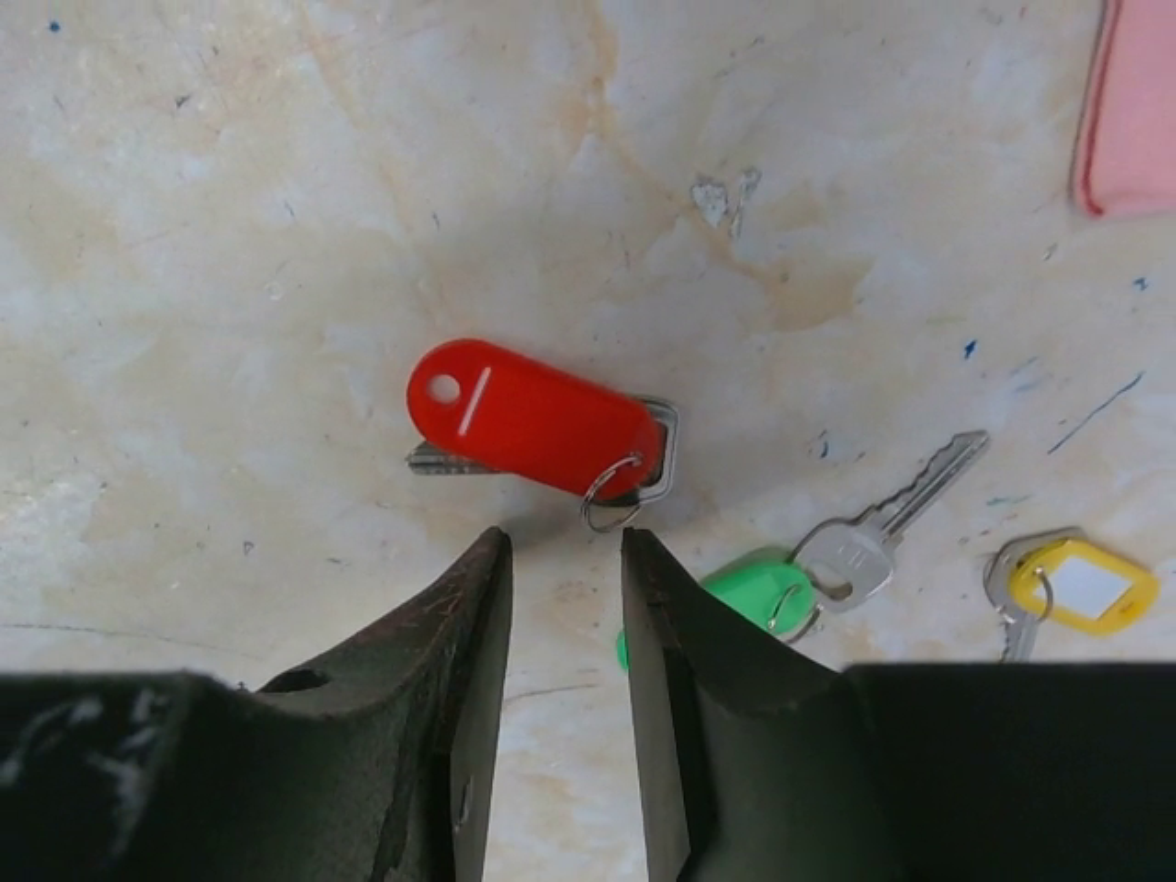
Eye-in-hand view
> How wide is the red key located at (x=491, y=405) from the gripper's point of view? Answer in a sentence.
The span of the red key located at (x=491, y=405) from edge to edge is 22mm.
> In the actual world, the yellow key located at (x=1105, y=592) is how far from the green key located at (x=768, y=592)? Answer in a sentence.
Measured point to point, the yellow key located at (x=1105, y=592) and the green key located at (x=768, y=592) are 93mm apart.
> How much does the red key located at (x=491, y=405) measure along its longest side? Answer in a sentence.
The estimated length of the red key located at (x=491, y=405) is 49mm.
